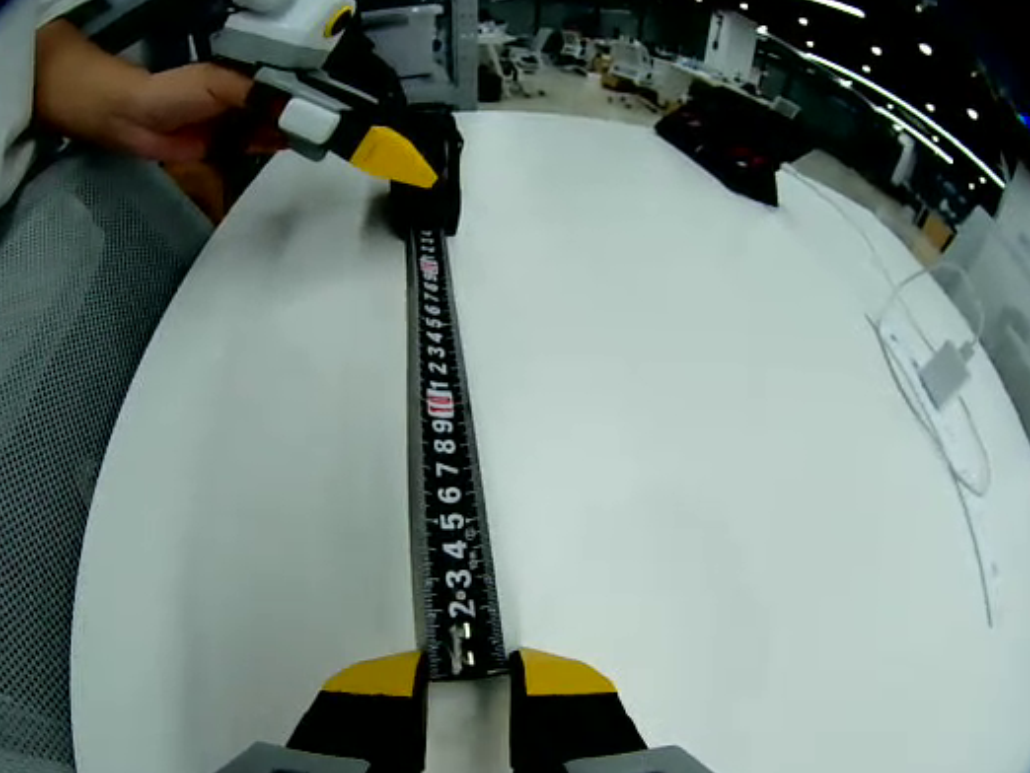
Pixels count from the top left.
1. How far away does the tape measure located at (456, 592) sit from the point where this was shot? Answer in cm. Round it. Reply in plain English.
Approximately 12 cm.
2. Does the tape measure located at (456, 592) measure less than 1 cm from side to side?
Nope.
